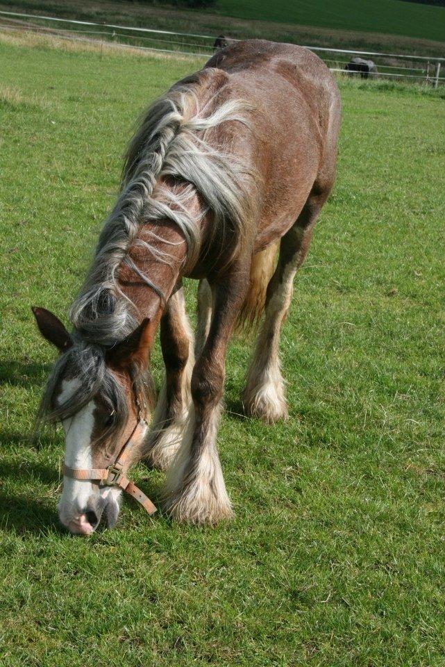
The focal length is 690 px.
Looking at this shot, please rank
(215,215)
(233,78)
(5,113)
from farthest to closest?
(5,113), (233,78), (215,215)

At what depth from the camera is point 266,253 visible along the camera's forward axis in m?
4.57

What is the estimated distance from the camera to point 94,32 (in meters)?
28.9

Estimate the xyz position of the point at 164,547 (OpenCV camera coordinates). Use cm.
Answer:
(-27, 100, 324)

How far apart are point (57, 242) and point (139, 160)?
383 centimetres

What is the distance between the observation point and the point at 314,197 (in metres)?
4.82

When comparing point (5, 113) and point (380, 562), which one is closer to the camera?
point (380, 562)

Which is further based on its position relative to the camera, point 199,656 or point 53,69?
point 53,69

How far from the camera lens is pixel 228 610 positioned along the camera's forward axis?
113 inches

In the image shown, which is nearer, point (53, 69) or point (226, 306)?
point (226, 306)

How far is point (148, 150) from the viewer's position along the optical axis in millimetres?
3152

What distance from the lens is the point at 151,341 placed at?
9.12 feet

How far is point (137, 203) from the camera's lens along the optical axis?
2.94 meters

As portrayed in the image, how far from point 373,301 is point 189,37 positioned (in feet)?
114

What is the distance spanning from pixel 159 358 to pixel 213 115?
7.18 ft

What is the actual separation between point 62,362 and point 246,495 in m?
1.43

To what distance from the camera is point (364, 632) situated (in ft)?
9.24

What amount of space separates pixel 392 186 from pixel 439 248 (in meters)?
3.00

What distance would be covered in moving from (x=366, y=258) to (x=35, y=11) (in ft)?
131

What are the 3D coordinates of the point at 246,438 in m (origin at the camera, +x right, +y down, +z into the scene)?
(0.14, 0.65, 4.26)

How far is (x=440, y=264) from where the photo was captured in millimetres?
7508

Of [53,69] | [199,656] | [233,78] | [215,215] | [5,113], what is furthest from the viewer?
[53,69]

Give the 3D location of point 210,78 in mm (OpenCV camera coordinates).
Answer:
(-65, -1326, 3613)
